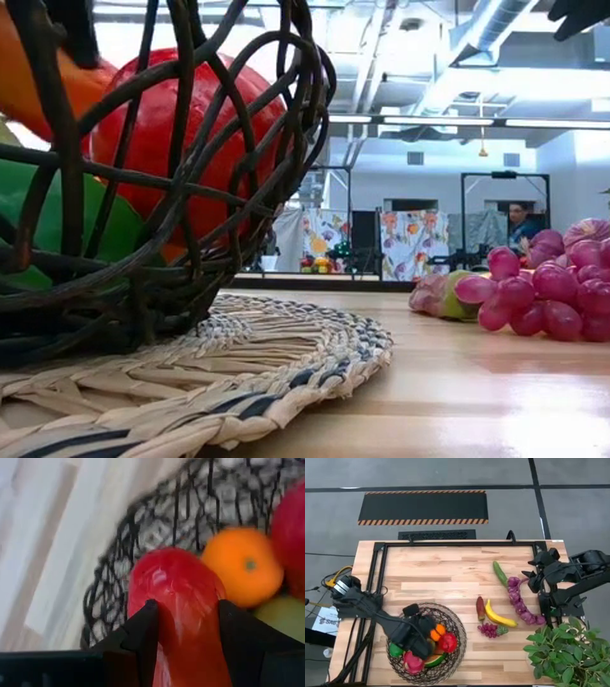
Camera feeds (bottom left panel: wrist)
(1) Give the range difference of the orange near (241, 566) relative to the shiny red fruit near (178, 603). Round it.
Solution: Roughly 7 centimeters.
(2) Estimate the camera's range to the basket near (152, 535). Round it.
Solution: Roughly 28 centimeters.
(3) I need to know which of pixel (19, 565) and pixel (229, 605) is farther from the camera.
Solution: Pixel (19, 565).
(4) How far off is the basket near (152, 535) from the orange near (241, 566)? Round it.
Solution: Roughly 14 centimeters.
(5) Is pixel (180, 503) less than 10 centimeters from the camera? Write 1 for yes and 0 for no.
Solution: 0
